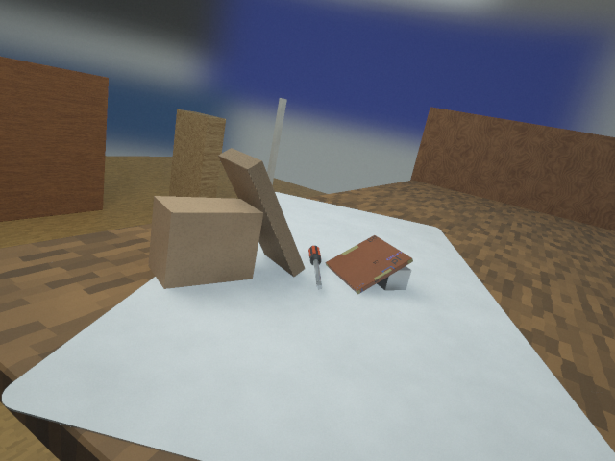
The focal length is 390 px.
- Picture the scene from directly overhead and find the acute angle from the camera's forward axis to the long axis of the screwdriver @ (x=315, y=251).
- around 5°
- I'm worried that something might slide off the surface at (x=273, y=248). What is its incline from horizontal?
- around 56°
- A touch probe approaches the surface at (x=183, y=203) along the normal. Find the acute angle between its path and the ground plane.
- around 90°
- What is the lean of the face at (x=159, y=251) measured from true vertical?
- around 0°
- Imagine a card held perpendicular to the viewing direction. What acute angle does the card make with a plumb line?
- around 16°
